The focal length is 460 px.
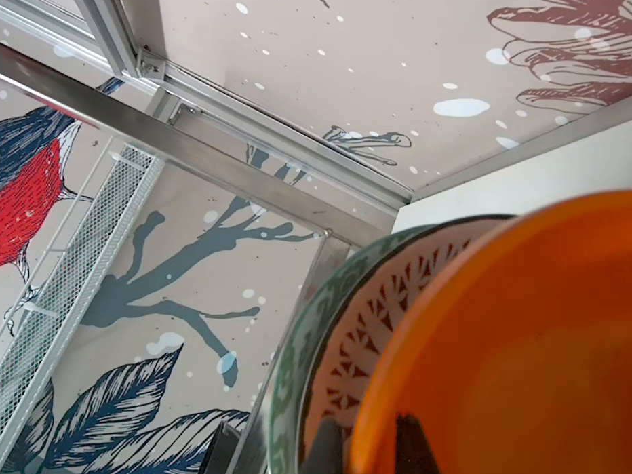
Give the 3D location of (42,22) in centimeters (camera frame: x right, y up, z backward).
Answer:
(-35.0, 26.3, -60.9)

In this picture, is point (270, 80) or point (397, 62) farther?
point (270, 80)

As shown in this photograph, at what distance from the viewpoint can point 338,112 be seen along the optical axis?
555 millimetres

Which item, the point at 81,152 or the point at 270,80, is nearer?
the point at 270,80

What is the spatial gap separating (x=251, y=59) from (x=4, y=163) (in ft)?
1.14

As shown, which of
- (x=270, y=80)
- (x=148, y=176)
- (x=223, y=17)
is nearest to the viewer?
(x=223, y=17)

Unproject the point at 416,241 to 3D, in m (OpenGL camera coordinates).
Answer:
(0.030, -0.001, -0.132)

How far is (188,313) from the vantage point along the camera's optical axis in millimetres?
651

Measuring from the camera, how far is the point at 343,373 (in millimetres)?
120

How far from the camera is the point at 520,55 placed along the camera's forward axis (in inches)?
12.45

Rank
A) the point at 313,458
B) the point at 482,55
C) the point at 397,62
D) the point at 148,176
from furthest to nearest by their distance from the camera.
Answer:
the point at 148,176 > the point at 397,62 > the point at 482,55 > the point at 313,458

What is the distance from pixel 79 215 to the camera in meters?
0.64

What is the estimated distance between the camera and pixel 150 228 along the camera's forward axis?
0.65 meters

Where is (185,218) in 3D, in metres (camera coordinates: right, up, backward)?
(-0.176, 0.029, -0.658)

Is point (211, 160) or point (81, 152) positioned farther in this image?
point (81, 152)

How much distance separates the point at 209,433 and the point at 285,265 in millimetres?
222

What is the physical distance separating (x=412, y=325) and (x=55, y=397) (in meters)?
0.65

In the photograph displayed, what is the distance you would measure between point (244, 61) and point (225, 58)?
32 mm

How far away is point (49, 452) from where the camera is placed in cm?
61.7

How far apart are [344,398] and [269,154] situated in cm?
58.7

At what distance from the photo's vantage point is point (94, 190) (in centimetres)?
63.7

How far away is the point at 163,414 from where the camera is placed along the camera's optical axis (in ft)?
2.10

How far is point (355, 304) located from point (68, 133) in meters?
0.63
